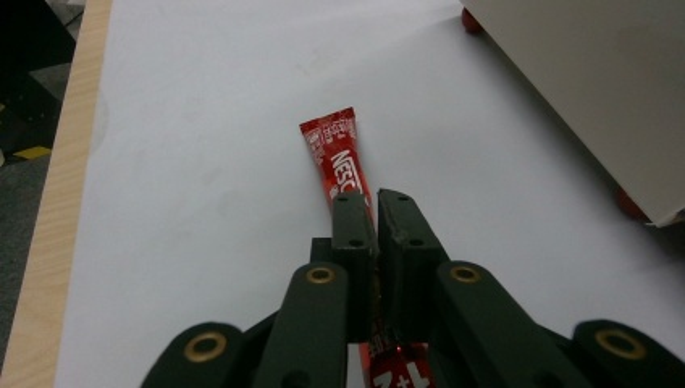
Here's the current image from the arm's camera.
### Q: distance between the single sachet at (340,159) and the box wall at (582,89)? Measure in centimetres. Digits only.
9.0

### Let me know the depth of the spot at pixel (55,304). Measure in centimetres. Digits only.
15.7

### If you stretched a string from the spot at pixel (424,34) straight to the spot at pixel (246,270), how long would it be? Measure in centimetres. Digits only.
16.0

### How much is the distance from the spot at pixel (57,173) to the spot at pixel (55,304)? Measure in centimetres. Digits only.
8.5

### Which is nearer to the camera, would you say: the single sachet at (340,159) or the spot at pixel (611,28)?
spot at pixel (611,28)

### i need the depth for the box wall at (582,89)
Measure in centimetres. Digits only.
12.1

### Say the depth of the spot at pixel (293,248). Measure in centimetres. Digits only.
13.9

